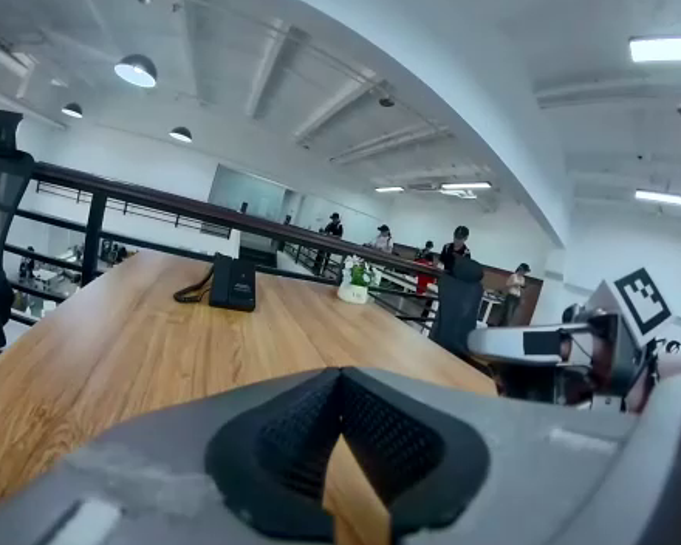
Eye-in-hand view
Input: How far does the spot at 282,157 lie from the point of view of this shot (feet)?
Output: 18.8
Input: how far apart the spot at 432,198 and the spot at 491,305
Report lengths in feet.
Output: 10.7
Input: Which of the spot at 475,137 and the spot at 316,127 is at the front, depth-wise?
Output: spot at 475,137
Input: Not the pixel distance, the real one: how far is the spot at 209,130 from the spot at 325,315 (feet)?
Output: 20.8
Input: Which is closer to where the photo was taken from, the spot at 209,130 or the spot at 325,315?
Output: spot at 325,315
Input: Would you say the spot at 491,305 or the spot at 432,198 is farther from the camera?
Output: spot at 432,198
